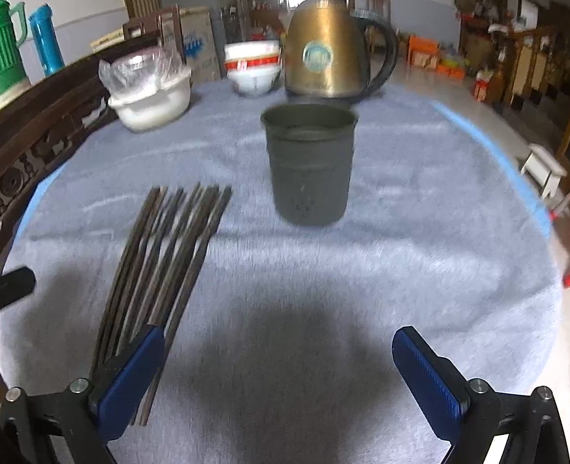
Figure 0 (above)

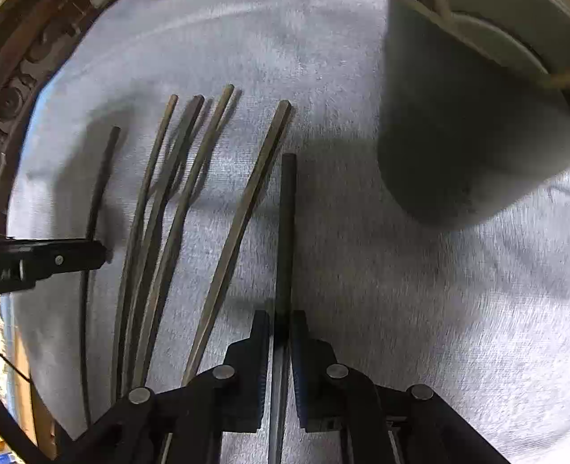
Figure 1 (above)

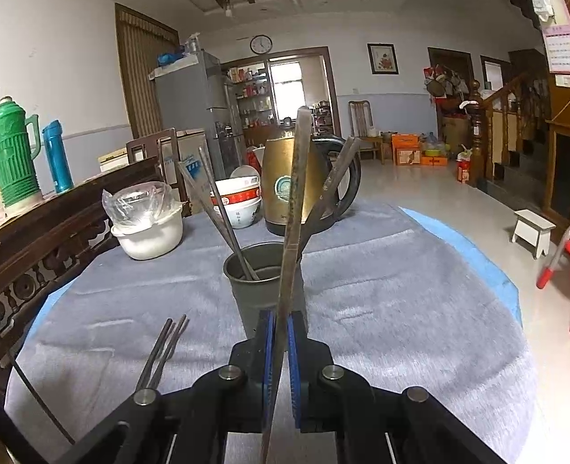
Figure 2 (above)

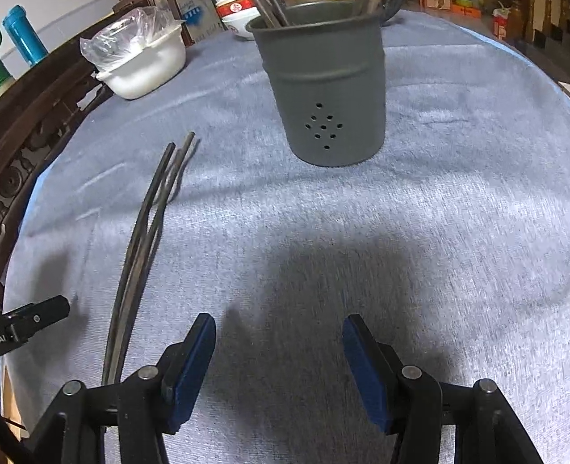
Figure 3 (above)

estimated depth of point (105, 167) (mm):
282
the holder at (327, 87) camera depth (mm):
132
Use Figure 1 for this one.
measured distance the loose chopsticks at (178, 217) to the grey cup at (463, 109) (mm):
144
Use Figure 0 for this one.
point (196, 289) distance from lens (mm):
223
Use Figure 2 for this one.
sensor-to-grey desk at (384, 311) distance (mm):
316
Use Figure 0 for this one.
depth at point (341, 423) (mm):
146
